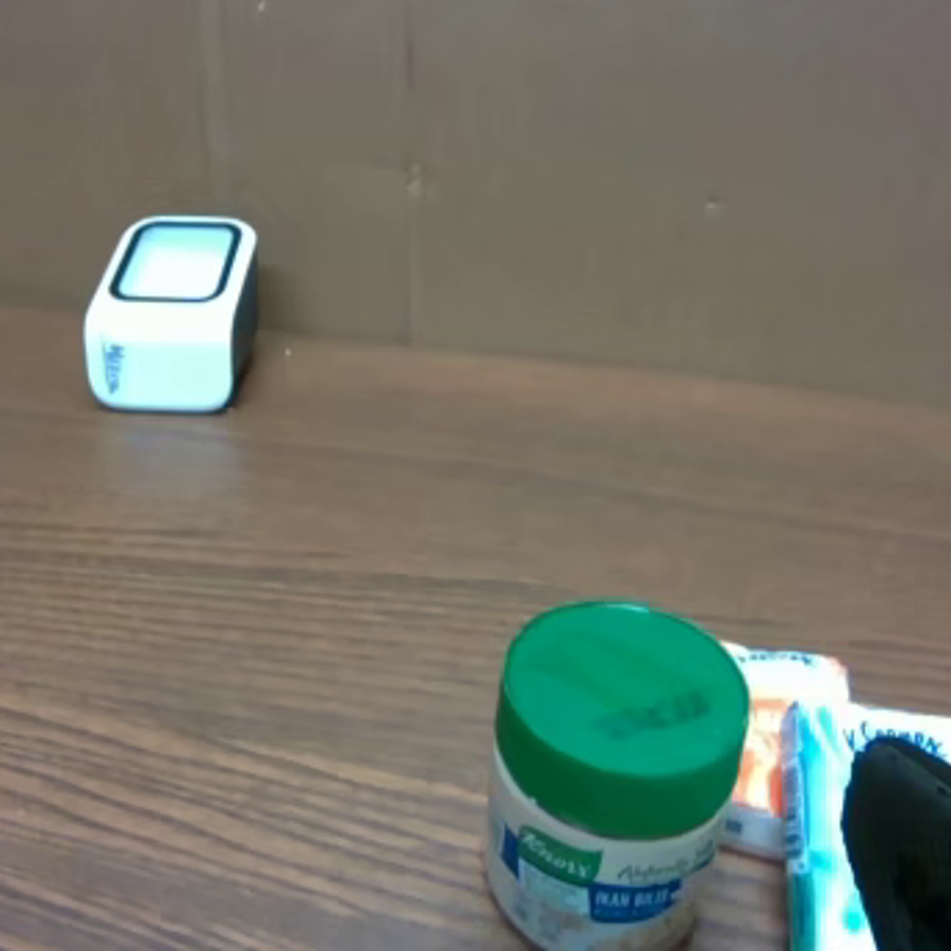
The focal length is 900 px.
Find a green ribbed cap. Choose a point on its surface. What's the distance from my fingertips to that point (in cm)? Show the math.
Where the fingertips would meet: pixel (417, 778), depth ~ 9.5 cm
Green ribbed cap: pixel (622, 716), depth ~ 22.7 cm
Forward = object depth - fingertip depth = 22.7 - 9.5 = 13.2 cm
Right of the fingertips ~ 5.2 cm
Down from the fingertips ~ 3.3 cm
Total distance = sqrt(forward**2 + right**2 + down**2) = sqrt(13.2**2 + 5.2**2 + 3.3**2) = 14.6 cm
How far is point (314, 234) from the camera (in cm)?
63.2
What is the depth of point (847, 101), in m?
0.505
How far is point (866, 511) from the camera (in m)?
0.463
